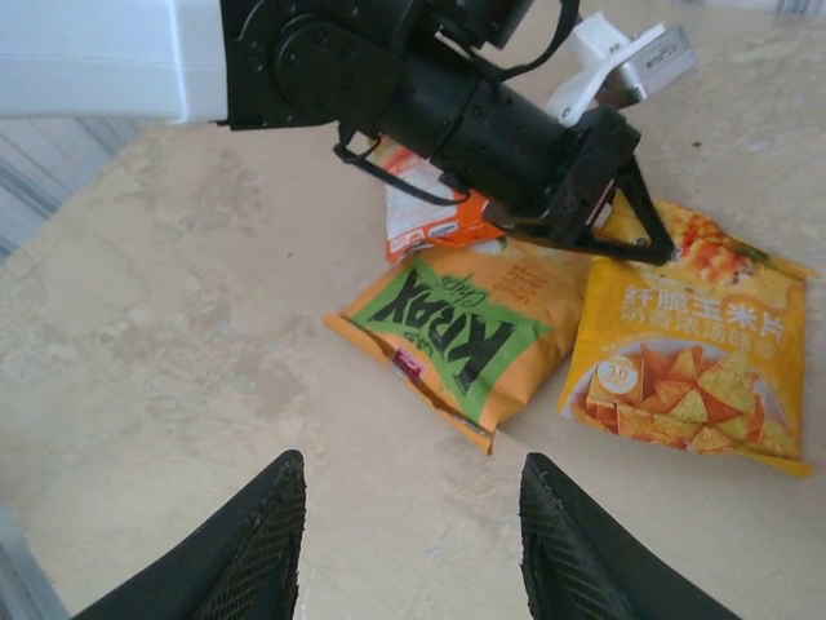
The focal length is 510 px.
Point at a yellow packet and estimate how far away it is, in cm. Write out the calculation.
Pixel: (696, 350)
Edges: (584, 305), (804, 356)
Size in the image = √((804 - 584)² + (356 - 305)²) = 226 px
Actual size ≈ 12.6 cm
Depth = focal length × actual size / size in the image = 510 × 12.6 / 226 = 28.4 cm
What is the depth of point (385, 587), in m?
0.296
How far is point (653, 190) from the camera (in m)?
0.381
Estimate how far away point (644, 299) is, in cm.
29.7
